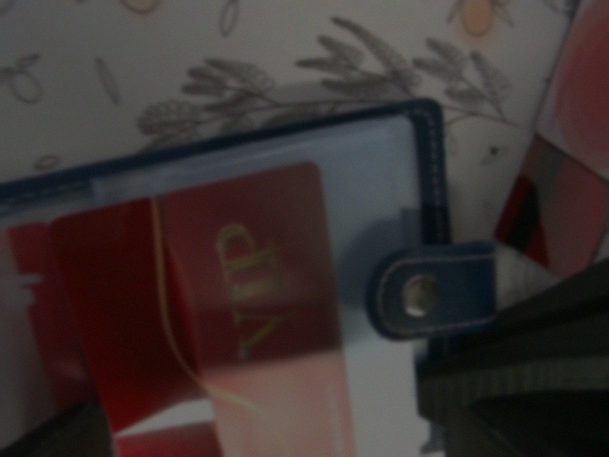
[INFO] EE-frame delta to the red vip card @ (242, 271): left: 0.01 meters, up: 0.03 meters, forward: 0.01 meters
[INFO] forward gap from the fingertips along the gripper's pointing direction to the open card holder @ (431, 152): 0.04 meters
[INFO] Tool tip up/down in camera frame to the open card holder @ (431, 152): up
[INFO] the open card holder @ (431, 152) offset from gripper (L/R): right: 0.04 meters
